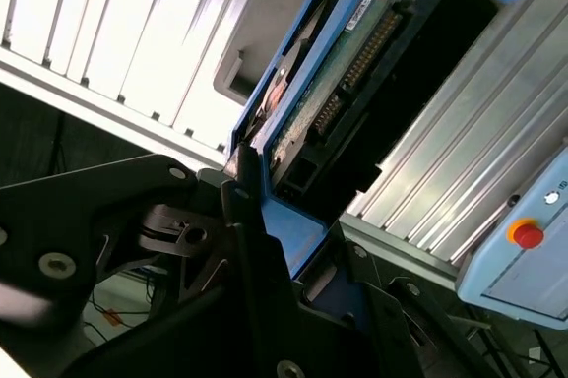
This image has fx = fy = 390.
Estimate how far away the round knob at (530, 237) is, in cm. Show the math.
True span ≈ 3.0 cm
Edge pixels: (519, 226), (538, 245)
Apparent span = √((538 - 519)² + (245 - 226)²) = 27 px
Depth = focal length × true span / apparent span = 390 × 3.0 / 27 = 43.3 cm
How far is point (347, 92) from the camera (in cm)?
11.8
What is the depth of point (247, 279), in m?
0.081
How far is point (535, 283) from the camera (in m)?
0.518
